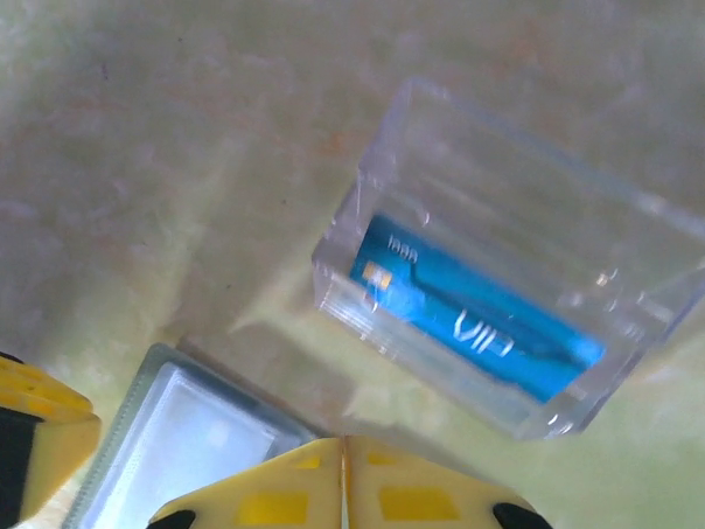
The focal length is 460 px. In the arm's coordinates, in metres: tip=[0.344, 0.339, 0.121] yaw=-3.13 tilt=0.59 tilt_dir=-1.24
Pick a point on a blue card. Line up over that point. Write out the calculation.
Blue card: pixel (483, 319)
Going straight down, the gripper lands at: (393, 395)
Error right in the picture: about 0.035 m
Error up in the picture: about 0.031 m
Picture right, in the arm's axes = (cos(yaw), sin(yaw)) = (cos(-3.13), sin(-3.13)) = (-1.000, -0.012)
Picture up, in the arm's axes = (-sin(yaw), cos(yaw)) = (0.012, -1.000)
Move = error right * picture right + error up * picture up = 0.035 * (-1.000, -0.012) + 0.031 * (0.012, -1.000) = (-0.035, -0.031) m
Target = tip + move = (0.344, 0.339) + (-0.035, -0.031) = (0.309, 0.308) m
Length of the move = sqrt((-0.035)^2 + (-0.031)^2) = 0.047 m
Lined up before the move (within 0.02 m)? 0.047 >= 0.02, so no
